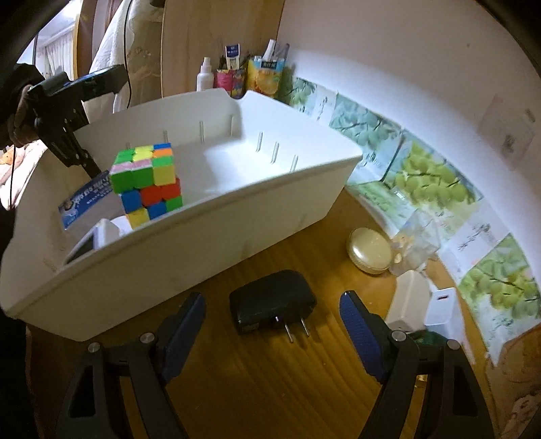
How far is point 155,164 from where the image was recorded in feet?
0.45

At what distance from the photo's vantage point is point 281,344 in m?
0.14

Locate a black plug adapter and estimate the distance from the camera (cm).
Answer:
(270, 300), 13.9 cm

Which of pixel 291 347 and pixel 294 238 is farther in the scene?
pixel 294 238

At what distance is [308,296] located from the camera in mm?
144

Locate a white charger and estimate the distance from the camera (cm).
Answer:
[439,307], 13.6 cm

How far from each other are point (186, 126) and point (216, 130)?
5.4cm

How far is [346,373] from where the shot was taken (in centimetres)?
13.0

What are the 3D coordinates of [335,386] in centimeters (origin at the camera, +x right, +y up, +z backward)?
(4.6, -11.1, -12.4)

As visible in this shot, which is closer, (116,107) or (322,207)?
(322,207)

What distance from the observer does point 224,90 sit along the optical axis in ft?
0.84

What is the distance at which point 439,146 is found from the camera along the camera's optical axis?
20.0cm

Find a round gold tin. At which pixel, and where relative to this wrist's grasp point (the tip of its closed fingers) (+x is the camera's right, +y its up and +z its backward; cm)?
[370, 250], offset (9.2, 2.5, -6.0)

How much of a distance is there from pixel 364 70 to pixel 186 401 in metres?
0.47

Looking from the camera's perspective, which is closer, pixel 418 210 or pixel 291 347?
pixel 291 347

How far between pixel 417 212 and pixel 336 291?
0.12 meters

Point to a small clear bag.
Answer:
[410,246]

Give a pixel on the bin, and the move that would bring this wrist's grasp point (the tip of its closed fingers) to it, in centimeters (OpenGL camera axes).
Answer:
(210, 220), offset (-3.5, 4.6, 2.2)

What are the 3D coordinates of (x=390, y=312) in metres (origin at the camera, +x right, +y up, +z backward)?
(0.104, -0.067, -0.159)

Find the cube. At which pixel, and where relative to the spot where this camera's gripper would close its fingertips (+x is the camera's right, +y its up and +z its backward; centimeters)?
(148,178), offset (-9.8, 8.2, -0.7)

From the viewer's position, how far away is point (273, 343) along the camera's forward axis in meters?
0.14

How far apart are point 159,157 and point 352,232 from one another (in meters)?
0.19

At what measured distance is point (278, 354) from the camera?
0.14 m
